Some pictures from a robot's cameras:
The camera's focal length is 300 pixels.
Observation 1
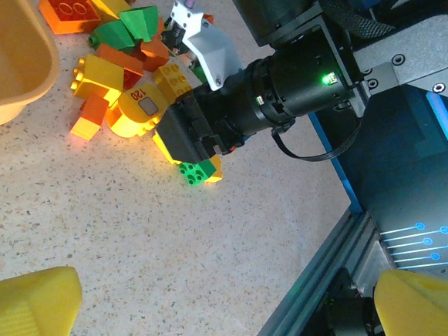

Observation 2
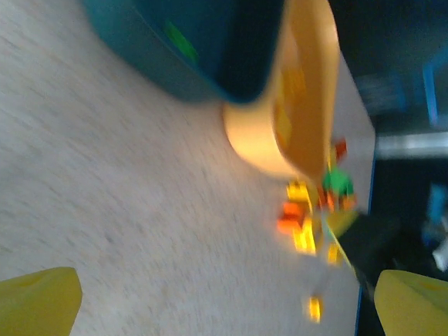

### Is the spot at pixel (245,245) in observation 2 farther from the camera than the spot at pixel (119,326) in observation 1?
yes

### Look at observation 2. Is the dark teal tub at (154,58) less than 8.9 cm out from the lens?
no

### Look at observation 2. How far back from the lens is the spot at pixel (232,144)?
approximately 32.7 cm

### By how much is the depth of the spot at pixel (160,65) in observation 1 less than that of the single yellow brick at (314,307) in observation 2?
12.3 cm

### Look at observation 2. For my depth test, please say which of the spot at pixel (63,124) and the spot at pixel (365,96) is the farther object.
the spot at pixel (365,96)

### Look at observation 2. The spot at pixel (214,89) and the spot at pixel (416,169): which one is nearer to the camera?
the spot at pixel (214,89)

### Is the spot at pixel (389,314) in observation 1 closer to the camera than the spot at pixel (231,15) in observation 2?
yes

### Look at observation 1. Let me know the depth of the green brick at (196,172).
approximately 34.8 cm

